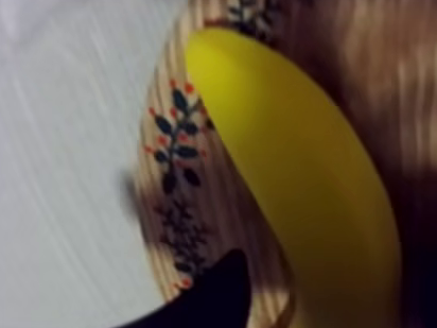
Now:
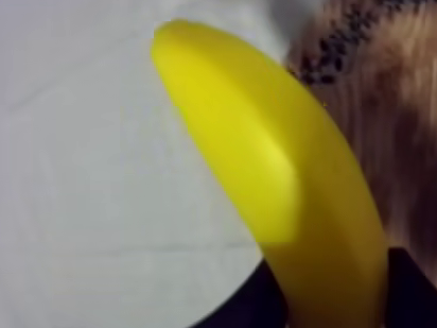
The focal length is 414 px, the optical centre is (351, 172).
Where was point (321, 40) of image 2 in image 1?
hidden
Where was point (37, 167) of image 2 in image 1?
out of view
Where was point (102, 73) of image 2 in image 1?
out of view
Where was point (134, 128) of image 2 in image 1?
[10, 203]
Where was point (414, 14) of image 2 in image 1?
out of view
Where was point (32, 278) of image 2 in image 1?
out of view
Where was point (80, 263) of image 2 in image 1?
out of view
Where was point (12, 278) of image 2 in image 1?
out of view
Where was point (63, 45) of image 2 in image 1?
out of view
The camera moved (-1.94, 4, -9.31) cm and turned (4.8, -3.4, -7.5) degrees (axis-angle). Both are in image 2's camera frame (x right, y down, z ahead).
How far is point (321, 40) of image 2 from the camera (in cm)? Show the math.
In image 1: hidden, so can't triangulate
Estimated depth ≈ 21.1 cm
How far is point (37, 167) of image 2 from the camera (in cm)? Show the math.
In image 1: out of view, so can't triangulate
Estimated depth ≈ 32.2 cm
